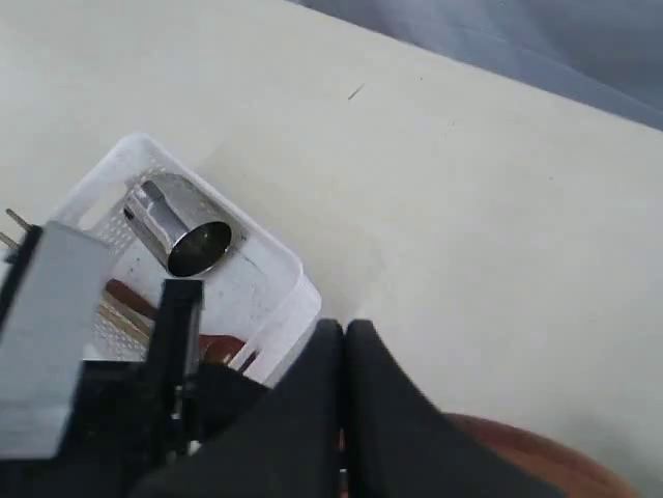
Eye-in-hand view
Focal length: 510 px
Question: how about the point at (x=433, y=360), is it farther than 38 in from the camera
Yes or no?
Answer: no

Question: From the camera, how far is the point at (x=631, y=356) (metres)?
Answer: 0.359 m

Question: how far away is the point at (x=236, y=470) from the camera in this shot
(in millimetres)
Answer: 59 mm

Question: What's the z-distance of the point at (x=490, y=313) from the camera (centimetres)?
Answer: 39.4 cm

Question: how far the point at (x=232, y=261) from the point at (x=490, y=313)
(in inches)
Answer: 9.0 in

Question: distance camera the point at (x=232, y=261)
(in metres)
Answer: 0.468 m

